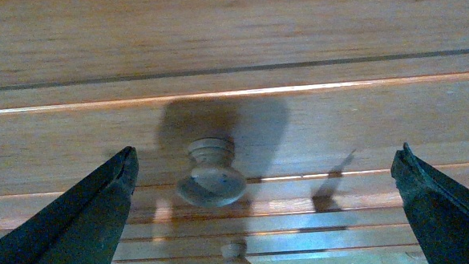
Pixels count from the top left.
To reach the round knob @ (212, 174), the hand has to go left.
